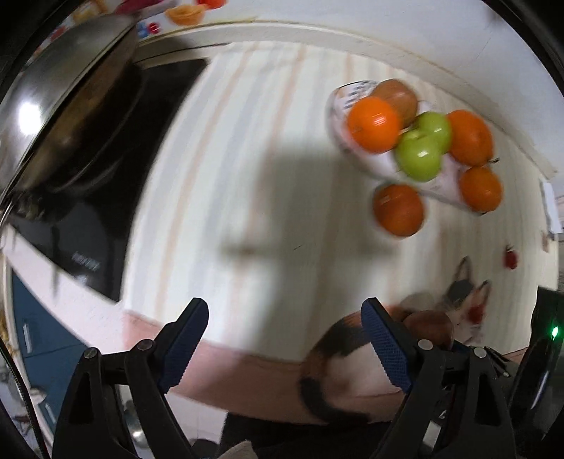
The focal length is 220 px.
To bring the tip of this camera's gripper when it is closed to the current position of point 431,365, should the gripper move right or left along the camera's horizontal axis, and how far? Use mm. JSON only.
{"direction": "right", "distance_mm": 53}

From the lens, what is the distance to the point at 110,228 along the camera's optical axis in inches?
8.70

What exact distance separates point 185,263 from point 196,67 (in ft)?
1.065

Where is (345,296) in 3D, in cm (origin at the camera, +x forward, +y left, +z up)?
(21.3, -6.5, -5.8)

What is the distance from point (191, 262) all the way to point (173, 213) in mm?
62

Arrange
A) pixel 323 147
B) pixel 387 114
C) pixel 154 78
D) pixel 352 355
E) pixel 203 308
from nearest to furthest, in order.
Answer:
pixel 203 308, pixel 387 114, pixel 352 355, pixel 323 147, pixel 154 78

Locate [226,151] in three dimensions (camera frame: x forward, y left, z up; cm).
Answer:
(23.6, 6.8, 10.6)

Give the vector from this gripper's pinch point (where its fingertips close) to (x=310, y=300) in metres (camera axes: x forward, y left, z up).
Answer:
(0.082, -0.027, -0.026)

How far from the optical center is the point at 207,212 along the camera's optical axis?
0.226 metres

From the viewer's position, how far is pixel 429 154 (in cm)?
17.2

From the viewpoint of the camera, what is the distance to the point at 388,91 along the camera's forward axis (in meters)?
0.180

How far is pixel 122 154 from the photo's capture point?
0.757ft

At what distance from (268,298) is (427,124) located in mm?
268

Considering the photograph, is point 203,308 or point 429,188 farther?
point 429,188

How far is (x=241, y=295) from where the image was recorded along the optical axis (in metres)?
0.214

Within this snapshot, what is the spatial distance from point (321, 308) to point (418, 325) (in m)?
0.099

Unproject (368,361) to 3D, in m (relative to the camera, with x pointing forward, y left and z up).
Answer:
(0.202, -0.096, -0.136)

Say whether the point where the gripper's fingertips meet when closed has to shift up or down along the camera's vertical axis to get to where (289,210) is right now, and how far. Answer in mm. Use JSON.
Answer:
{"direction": "up", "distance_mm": 66}

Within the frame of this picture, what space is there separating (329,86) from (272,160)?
0.509 ft

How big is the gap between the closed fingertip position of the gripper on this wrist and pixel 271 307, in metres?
0.089

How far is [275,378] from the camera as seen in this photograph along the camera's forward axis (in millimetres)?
201

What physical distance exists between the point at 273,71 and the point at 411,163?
0.242 meters

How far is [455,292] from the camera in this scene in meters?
0.211

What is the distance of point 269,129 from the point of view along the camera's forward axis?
0.240 m

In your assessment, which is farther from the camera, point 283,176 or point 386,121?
point 283,176

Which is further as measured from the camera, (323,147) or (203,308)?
(323,147)

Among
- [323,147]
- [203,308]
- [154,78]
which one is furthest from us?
[154,78]
